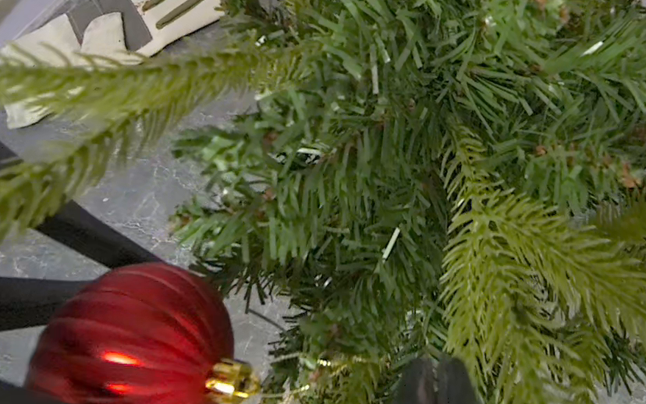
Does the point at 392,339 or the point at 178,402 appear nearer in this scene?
the point at 178,402

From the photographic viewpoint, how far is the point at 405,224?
199 mm

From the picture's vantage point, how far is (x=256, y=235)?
0.177 m

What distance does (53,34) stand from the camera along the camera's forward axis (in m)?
0.679

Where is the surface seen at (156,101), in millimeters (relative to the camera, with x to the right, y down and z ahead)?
(-36, -23, 127)

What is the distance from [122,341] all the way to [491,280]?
104mm

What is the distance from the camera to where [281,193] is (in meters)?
0.166

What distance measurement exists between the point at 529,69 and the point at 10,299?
0.554ft

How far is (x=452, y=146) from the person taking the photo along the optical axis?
193 millimetres

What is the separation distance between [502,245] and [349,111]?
0.068m

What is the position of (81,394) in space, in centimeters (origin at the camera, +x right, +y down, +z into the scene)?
(-5.7, 4.2, 15.6)

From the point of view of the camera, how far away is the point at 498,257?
6.59 inches

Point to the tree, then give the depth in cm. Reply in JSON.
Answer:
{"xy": [443, 64], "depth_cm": 15.9}

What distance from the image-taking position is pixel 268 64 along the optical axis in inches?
5.69

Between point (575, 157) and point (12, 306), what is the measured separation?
0.562 ft

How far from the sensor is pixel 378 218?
0.196 m

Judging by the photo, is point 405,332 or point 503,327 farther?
point 405,332

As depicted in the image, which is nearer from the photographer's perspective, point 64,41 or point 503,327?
point 503,327
